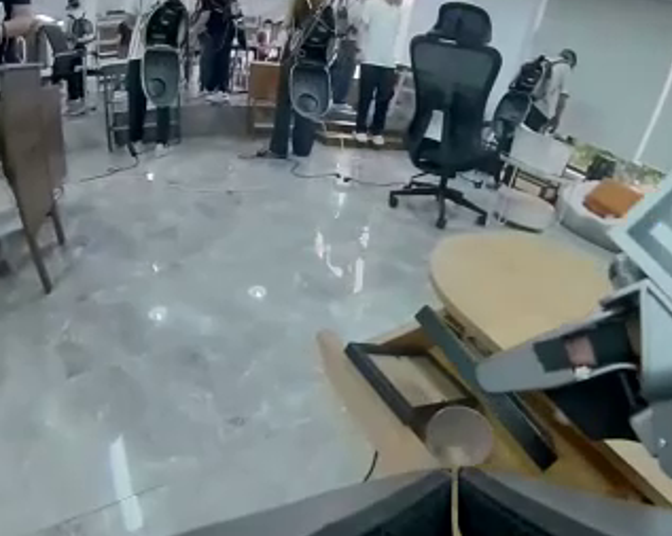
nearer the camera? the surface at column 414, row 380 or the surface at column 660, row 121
the surface at column 414, row 380
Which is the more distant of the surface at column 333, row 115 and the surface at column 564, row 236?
the surface at column 333, row 115
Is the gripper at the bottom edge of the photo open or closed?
The gripper looks closed, with its two dark jaws nearly touching.
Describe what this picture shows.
A robot's view of a room with a shiny grey floor, a light wooden table with dark-edged parts and a robot arm beside it, a swivel chair, and several people standing in the background.
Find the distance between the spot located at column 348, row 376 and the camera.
about 0.35 m
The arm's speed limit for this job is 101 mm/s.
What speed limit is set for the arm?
The arm's speed limit is 101 mm/s.
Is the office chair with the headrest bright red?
No, the office chair with the headrest is black.
